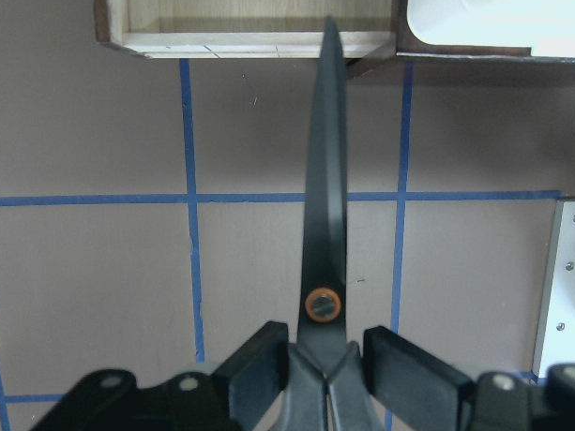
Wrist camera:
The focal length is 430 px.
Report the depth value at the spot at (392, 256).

~512 mm

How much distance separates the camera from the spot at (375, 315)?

~523 mm

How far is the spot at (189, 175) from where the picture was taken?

~476 mm

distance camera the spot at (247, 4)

~343 mm

